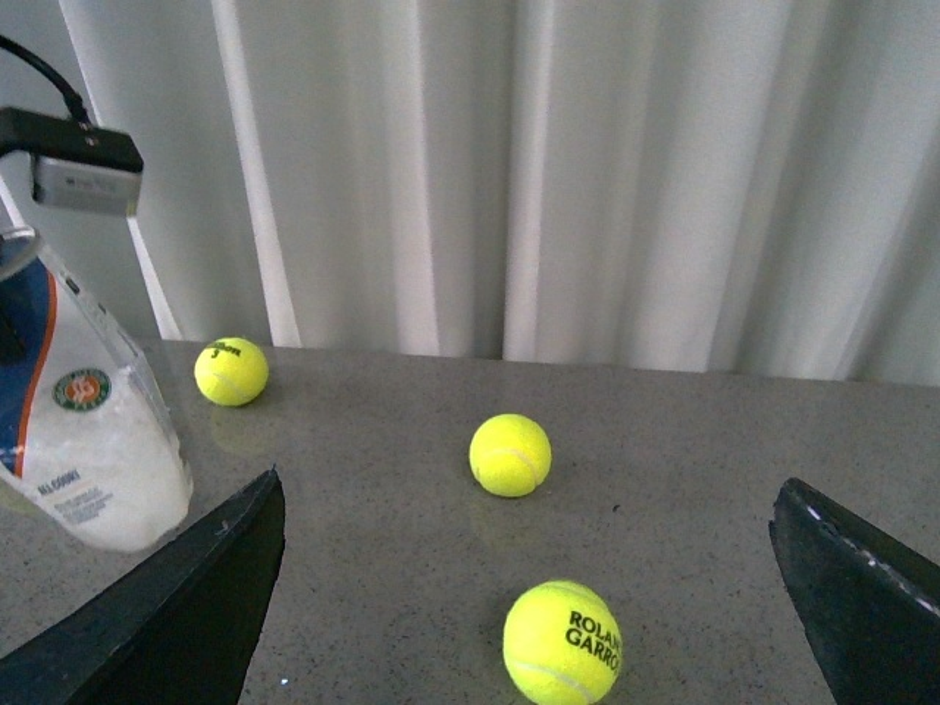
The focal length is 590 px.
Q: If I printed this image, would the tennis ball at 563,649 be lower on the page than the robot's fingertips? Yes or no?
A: Yes
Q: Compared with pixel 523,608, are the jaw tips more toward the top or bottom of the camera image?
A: Top
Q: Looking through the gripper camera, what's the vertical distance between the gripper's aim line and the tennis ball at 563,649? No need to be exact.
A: Down by 21cm
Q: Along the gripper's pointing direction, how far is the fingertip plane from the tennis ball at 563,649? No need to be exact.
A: 11cm
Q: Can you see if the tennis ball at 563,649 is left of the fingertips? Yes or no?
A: No
